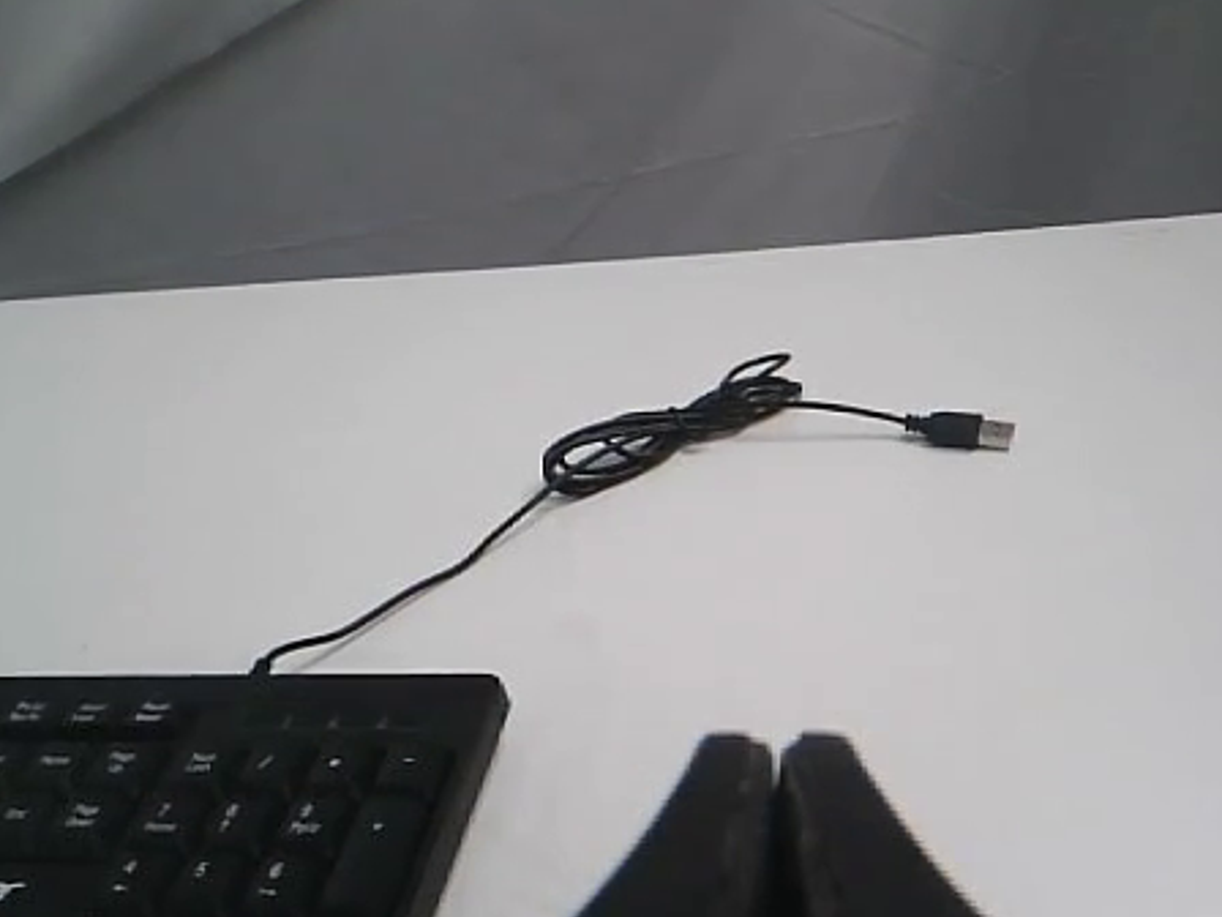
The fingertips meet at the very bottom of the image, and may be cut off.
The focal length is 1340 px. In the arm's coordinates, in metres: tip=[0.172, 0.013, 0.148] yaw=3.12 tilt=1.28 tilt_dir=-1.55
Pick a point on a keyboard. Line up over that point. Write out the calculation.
Keyboard: pixel (162, 885)
Going straight down, the gripper lands: below the picture
Error right in the picture ~ -0.159 m
Error up in the picture ~ 0.131 m
Picture right, in the arm's axes = (cos(yaw), sin(yaw)) = (cos(3.12), sin(3.12)) = (-1.000, 0.022)
Picture up, in the arm's axes = (-sin(yaw), cos(yaw)) = (-0.022, -1.000)
Move = error right * picture right + error up * picture up = -0.159 * (-1.000, 0.022) + 0.131 * (-0.022, -1.000) = (0.156, -0.134) m
New position = tip + move = (0.172, 0.013) + (0.156, -0.134) = (0.328, -0.121) m
Distance to move = sqrt(0.156**2 + (-0.134)**2) = 0.206 m
Lined up already (within 0.02 m)? 0.206 >= 0.02, so no
